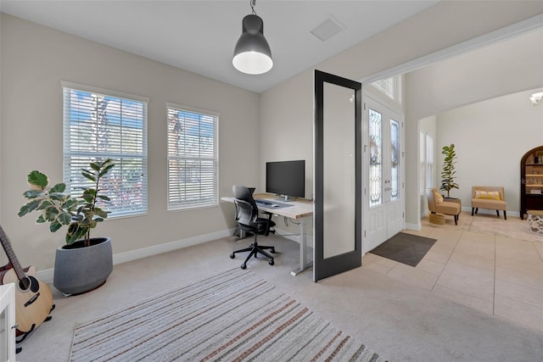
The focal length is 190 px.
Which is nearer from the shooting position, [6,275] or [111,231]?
[6,275]

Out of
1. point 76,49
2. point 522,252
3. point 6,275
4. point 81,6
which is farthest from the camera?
point 522,252

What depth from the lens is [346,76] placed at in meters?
2.68

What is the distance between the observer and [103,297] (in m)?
1.97

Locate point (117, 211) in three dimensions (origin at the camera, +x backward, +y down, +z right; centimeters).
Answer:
(-266, 42, -212)

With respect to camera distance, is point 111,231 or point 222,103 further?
point 222,103

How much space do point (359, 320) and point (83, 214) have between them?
3028 millimetres

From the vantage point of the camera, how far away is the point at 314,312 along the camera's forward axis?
1750 mm

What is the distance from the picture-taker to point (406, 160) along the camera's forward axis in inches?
167

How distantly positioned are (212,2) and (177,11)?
1.35ft

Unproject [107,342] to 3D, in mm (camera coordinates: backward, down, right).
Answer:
(-1444, 1201, -1223)

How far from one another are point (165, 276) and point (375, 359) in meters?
2.25

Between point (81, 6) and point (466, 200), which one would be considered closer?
point (81, 6)

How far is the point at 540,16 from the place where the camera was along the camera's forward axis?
4.74 feet

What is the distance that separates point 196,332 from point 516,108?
8687 millimetres

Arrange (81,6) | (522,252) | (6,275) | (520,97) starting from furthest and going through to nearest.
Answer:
(520,97) > (522,252) > (81,6) > (6,275)

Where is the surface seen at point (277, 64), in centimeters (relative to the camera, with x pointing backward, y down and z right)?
(-305, -183, 10)

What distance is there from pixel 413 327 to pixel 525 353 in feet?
2.10

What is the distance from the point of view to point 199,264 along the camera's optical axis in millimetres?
2650

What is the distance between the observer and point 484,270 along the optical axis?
8.09ft

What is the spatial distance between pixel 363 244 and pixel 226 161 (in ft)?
8.91

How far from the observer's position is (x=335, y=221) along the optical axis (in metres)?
2.44

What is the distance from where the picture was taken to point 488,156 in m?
5.66
